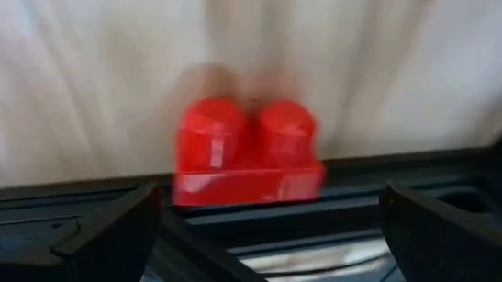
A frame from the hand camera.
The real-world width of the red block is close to four centimetres.
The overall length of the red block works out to six centimetres.
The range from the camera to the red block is thirteen centimetres.
